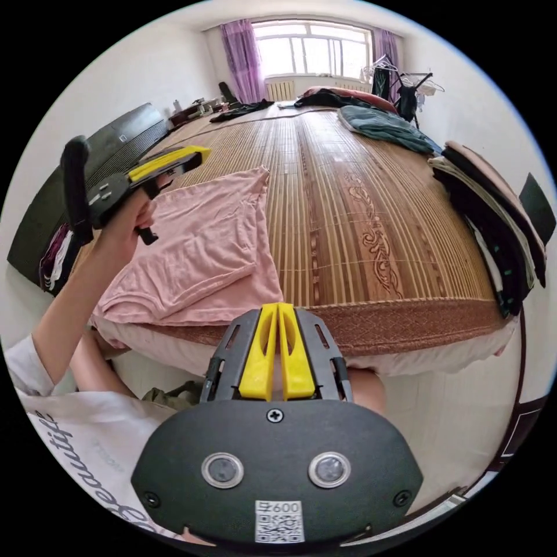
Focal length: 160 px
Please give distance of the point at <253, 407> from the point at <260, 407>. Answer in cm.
0.2 cm

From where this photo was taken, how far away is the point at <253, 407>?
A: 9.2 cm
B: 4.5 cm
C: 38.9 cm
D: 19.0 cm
B

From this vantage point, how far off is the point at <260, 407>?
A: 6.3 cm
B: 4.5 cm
B

